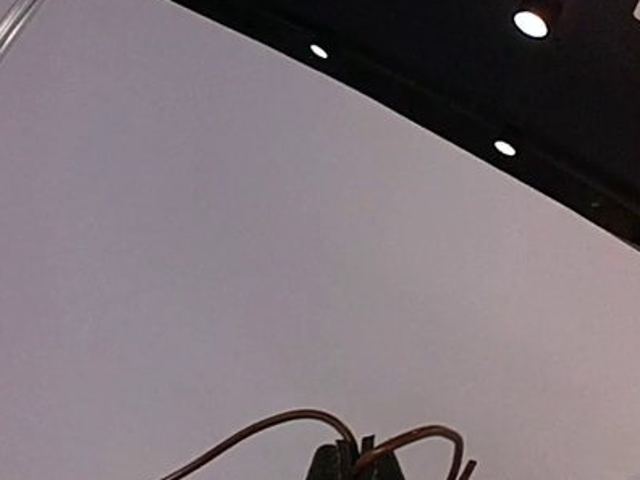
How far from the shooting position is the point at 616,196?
133.18 inches

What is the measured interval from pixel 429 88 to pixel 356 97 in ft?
11.28

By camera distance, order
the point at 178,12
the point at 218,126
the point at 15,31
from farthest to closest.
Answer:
the point at 15,31 → the point at 178,12 → the point at 218,126

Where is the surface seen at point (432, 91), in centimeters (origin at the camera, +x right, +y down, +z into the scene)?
(80.7, -106.4, 380.3)

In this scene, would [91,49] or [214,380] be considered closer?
[214,380]

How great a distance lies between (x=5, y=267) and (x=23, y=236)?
0.05 metres

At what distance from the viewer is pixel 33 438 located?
63.5 cm

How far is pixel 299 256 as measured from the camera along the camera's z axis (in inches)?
23.51

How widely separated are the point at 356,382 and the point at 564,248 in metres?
0.26

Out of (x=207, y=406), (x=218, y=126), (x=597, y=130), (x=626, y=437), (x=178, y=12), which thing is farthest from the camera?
(x=597, y=130)

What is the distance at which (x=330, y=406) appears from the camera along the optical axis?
1.842 feet

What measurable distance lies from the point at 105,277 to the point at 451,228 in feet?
1.36

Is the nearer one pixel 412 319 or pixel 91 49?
pixel 412 319

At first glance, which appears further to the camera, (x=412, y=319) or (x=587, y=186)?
(x=587, y=186)

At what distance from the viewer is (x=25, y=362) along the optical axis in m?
0.66

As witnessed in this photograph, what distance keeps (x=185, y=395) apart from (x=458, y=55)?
361.2cm

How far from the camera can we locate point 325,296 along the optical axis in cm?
58.3

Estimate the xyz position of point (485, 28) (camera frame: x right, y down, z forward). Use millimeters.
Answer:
(1106, -1403, 3372)

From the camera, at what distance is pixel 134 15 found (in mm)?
725

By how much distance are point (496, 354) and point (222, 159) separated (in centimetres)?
37.9

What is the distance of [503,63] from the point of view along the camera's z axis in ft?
11.56

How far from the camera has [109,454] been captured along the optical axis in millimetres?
607

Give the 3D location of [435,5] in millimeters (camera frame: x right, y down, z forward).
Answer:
(789, -1599, 3479)
